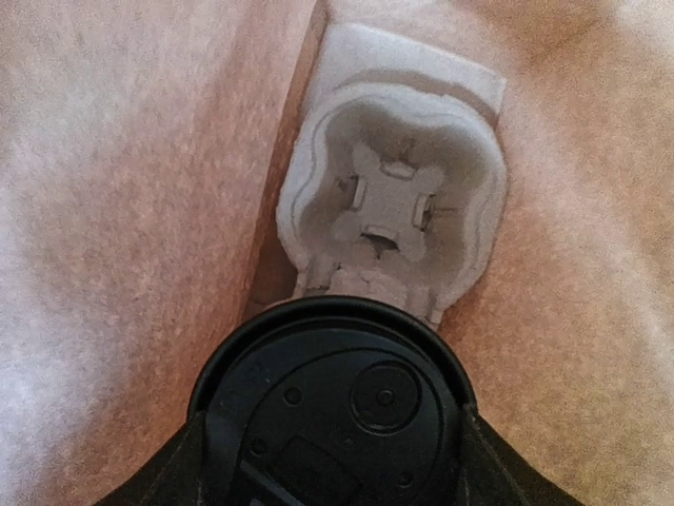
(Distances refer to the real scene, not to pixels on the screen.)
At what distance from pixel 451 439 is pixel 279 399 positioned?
0.04 m

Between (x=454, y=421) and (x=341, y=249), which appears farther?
(x=341, y=249)

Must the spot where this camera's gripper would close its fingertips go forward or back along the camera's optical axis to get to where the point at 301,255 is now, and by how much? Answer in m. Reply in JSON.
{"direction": "forward", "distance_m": 0.075}

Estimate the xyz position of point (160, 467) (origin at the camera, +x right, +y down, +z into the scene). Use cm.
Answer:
(-3.5, 4.6, 6.2)

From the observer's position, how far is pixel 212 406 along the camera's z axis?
76 mm

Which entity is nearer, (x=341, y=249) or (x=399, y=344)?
(x=399, y=344)

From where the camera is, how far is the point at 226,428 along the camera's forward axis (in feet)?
0.24

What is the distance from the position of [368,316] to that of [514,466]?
0.05m

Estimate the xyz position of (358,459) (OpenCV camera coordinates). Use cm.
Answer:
(0.7, 4.8, 7.4)

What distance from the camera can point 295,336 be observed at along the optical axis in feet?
0.27

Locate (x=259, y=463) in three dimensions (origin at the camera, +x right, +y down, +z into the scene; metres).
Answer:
(-0.016, 0.048, 0.072)

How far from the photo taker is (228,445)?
0.07 meters

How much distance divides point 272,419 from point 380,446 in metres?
0.03

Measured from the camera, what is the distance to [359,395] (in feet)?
0.26

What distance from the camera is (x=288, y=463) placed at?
73 millimetres

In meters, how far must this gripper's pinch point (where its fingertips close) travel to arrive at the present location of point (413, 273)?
0.10

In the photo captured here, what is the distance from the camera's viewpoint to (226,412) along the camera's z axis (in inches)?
2.97

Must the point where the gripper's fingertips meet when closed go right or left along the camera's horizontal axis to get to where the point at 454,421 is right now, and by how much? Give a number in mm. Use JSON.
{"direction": "right", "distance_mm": 29}

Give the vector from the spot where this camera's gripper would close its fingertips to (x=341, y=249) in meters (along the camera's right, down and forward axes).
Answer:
(0.005, -0.052, 0.081)

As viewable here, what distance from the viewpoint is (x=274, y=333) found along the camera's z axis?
84mm

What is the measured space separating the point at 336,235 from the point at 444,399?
107 millimetres

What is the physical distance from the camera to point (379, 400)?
0.255ft

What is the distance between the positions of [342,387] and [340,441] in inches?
0.50

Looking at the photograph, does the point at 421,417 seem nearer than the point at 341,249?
Yes
